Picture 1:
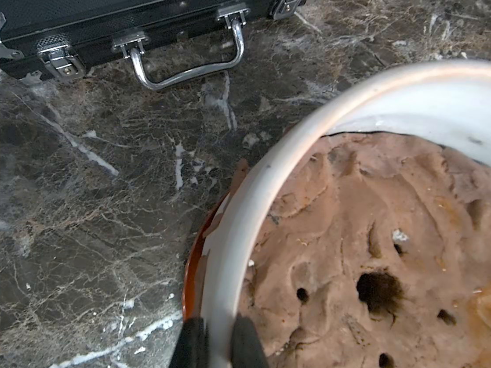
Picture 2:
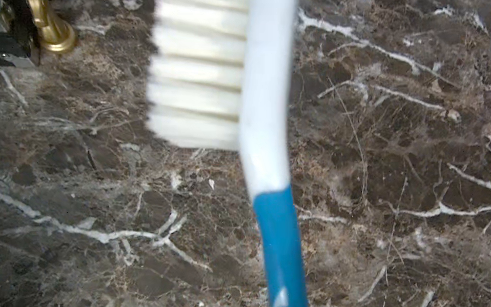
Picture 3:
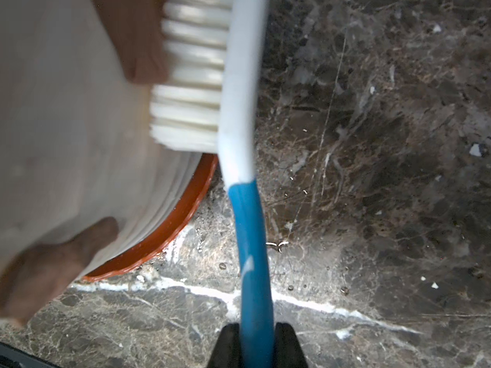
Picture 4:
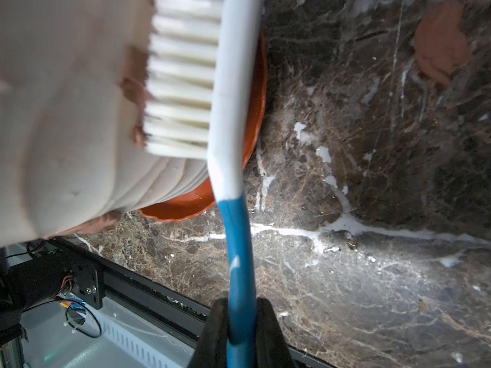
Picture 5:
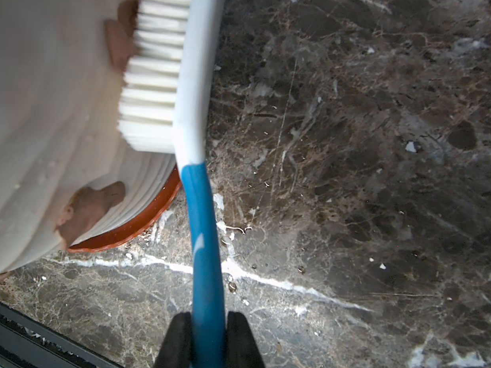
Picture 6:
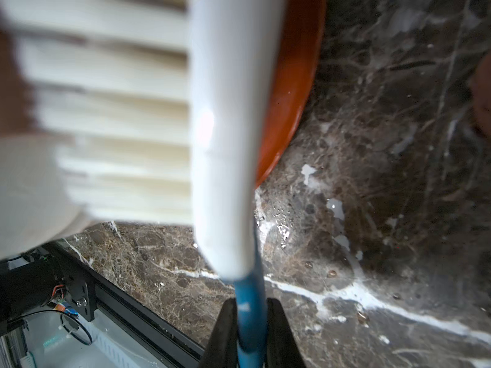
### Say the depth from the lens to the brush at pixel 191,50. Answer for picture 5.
3.4 in

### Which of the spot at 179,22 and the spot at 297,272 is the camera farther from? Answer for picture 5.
The spot at 297,272

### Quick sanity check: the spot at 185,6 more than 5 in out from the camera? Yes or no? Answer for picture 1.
Yes

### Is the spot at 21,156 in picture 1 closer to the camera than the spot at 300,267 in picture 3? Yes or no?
No

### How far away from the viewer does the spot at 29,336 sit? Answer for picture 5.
9.5 in

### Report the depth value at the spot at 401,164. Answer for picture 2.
13.1 in

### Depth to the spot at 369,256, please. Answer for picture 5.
8.0 in

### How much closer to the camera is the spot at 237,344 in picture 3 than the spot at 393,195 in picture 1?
2.8 in

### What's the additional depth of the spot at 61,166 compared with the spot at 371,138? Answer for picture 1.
3.6 in

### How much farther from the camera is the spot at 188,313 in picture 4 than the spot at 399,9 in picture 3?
3.4 in

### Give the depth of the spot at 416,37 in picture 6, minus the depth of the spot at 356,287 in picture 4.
-2.4 in

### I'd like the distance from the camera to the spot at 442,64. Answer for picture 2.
14.8 in

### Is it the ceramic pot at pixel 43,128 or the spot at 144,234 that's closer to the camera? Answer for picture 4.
The ceramic pot at pixel 43,128

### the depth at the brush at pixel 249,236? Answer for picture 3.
3.2 in

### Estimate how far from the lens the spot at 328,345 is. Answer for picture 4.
6.5 in

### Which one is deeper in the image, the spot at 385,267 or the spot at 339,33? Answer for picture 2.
The spot at 339,33

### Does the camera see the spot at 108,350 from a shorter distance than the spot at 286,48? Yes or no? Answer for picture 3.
No

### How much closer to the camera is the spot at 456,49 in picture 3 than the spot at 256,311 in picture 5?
2.9 in

